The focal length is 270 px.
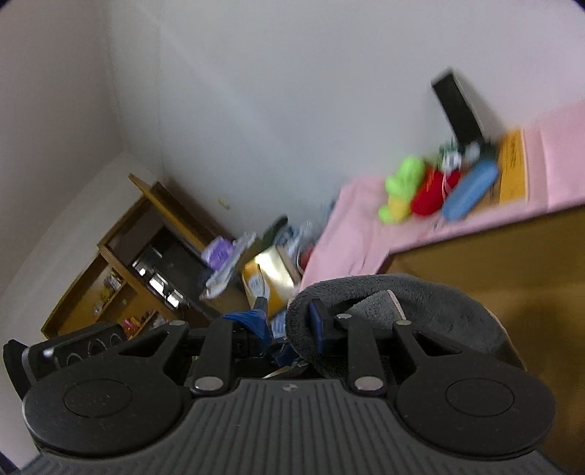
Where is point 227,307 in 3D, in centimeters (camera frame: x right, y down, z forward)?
(-27.6, 29.4, 112.2)

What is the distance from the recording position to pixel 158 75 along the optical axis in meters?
1.036

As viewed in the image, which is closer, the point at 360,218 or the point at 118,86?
the point at 360,218

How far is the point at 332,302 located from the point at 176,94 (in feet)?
4.350

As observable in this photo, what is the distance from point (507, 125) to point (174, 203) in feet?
8.214

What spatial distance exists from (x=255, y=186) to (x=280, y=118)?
0.510 m

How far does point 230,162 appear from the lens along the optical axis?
1300 millimetres

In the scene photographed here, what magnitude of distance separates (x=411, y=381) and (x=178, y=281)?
4.027m

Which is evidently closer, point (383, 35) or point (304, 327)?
point (304, 327)

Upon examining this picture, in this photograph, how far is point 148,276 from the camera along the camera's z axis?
153.34 inches

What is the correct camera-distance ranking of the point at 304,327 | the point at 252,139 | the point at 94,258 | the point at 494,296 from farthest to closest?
the point at 94,258 > the point at 252,139 > the point at 494,296 > the point at 304,327

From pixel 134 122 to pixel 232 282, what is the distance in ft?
5.054

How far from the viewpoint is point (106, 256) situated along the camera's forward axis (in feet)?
7.087

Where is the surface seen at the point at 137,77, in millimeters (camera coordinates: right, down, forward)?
(-877, -911, 1162)

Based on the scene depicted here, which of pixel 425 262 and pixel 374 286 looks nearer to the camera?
pixel 374 286

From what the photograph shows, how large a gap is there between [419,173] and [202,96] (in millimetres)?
909

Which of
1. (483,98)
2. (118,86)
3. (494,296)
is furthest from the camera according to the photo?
(118,86)

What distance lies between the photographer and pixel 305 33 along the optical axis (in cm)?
54.9

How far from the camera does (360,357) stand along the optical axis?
67 mm

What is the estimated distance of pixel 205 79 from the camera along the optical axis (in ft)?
2.945

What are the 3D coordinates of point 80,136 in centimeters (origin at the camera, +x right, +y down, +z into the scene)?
(-177.1, -85.8, 165.6)

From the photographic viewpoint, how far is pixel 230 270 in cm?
113.0

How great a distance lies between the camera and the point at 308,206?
1.178 meters
